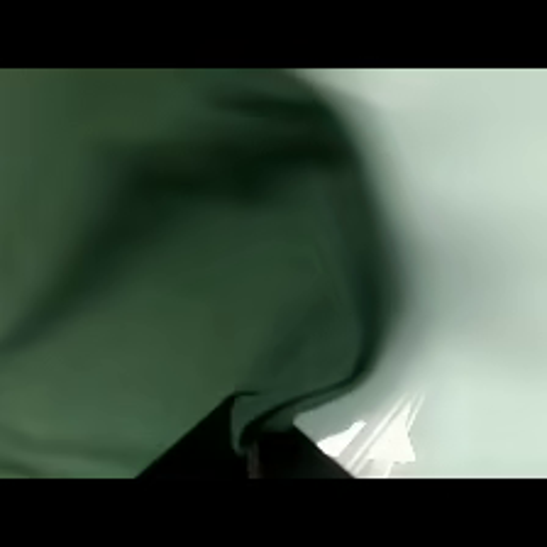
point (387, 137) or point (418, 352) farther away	point (418, 352)
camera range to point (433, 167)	141 mm
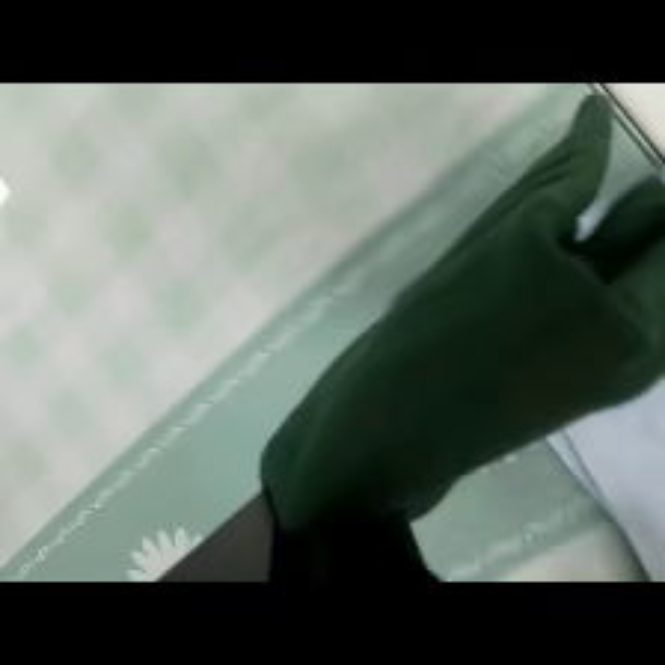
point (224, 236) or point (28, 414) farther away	point (28, 414)
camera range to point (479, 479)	499 mm
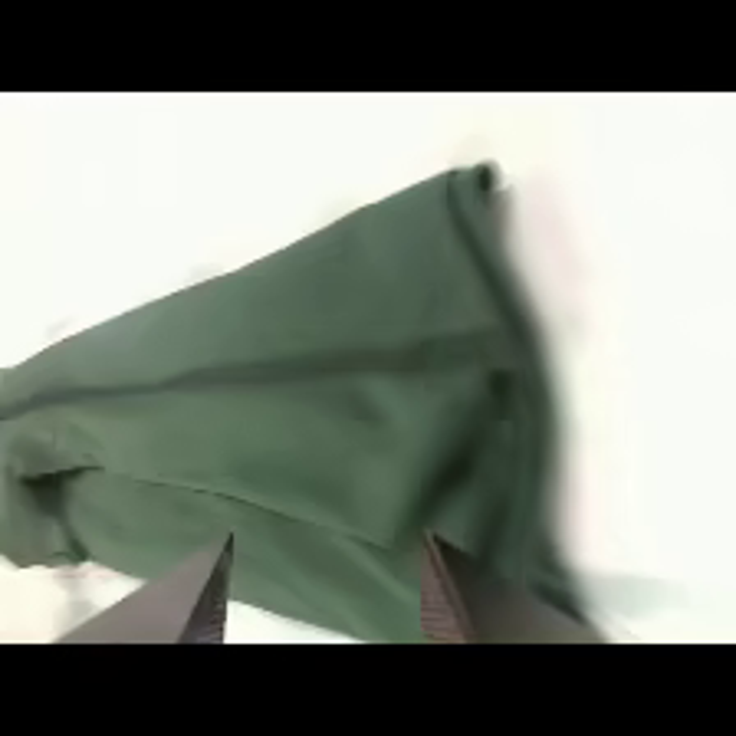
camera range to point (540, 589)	251 mm
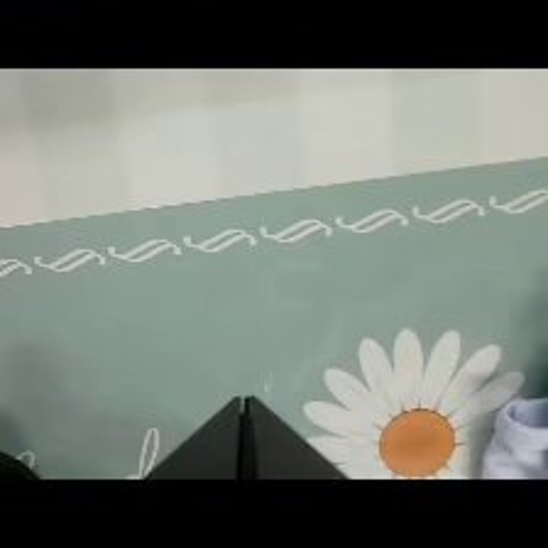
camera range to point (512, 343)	283 mm
